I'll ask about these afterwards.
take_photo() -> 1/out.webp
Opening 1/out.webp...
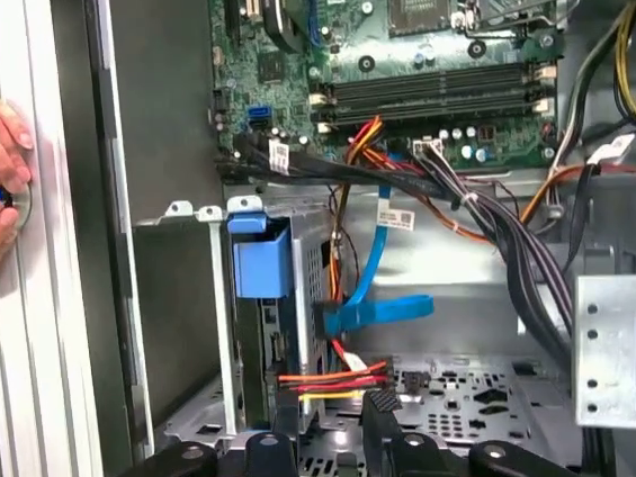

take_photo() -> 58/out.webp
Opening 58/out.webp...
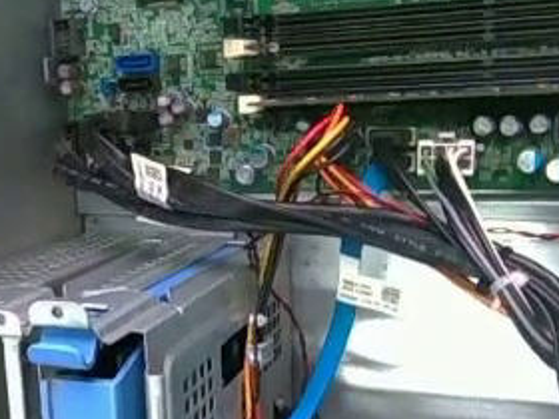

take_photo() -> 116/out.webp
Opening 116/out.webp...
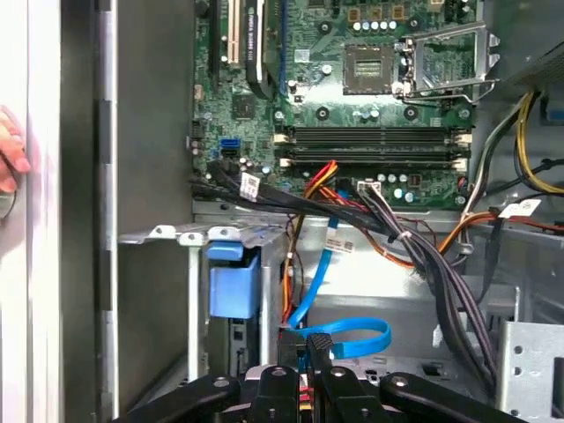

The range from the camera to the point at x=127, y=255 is 220mm.
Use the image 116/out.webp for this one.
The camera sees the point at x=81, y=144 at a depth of 173mm.
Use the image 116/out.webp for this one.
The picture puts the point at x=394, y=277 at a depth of 323mm.
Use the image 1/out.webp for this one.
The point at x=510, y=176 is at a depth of 315mm.
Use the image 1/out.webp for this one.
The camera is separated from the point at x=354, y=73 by 326mm.
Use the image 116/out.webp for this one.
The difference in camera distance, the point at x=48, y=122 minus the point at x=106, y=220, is 190mm.
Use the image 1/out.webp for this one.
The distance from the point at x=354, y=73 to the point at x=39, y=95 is 302mm.
